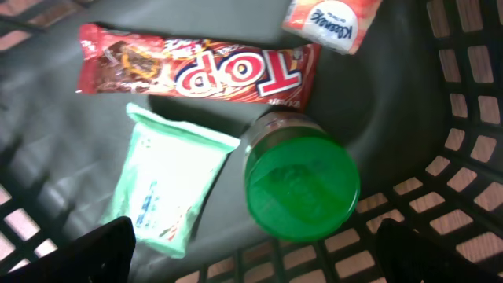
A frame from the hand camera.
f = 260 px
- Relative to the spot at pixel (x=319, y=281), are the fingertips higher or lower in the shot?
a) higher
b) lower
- a) higher
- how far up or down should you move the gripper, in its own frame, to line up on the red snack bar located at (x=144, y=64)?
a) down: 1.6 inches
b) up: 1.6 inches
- b) up: 1.6 inches
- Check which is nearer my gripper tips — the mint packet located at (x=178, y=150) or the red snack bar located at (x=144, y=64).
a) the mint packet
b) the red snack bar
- a) the mint packet
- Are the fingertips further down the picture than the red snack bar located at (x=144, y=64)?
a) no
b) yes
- b) yes
